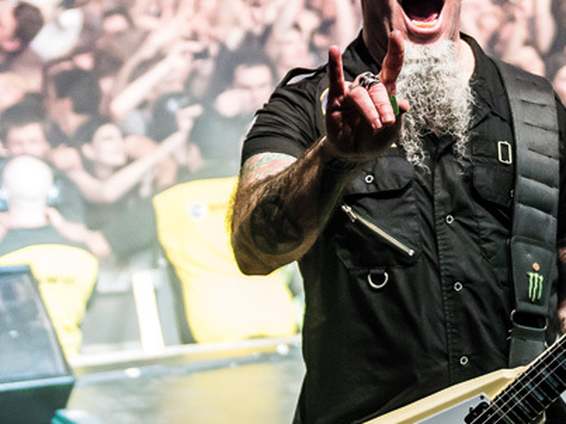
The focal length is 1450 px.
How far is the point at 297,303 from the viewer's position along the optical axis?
24.0ft

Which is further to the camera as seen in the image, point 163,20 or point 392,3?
point 163,20

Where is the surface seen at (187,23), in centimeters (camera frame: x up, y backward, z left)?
(97, -750, 48)

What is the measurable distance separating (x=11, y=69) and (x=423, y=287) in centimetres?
533

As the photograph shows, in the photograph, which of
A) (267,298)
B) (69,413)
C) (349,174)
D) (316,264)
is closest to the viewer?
(349,174)

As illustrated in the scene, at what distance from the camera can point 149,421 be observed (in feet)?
20.0

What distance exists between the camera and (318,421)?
2.26m

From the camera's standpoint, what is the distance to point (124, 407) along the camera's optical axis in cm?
635

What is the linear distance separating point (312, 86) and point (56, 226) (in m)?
5.09

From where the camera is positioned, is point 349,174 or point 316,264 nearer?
point 349,174

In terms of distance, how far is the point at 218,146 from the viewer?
298 inches

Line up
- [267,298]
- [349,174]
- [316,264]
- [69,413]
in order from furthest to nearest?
[267,298]
[69,413]
[316,264]
[349,174]

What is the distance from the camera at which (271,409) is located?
246 inches

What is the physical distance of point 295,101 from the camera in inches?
91.3

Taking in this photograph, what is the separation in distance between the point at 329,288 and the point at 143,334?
5.17 metres

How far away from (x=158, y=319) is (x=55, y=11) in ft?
5.29

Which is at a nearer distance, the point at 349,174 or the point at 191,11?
the point at 349,174

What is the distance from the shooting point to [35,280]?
6.37m

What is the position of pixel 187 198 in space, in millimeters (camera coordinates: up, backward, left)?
(68, -7414, 477)

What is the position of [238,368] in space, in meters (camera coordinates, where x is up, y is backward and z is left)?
(-0.75, -7.02, 0.21)

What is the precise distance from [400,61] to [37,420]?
4449mm

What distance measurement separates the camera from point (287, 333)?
729 centimetres

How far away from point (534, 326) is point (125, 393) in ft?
15.0
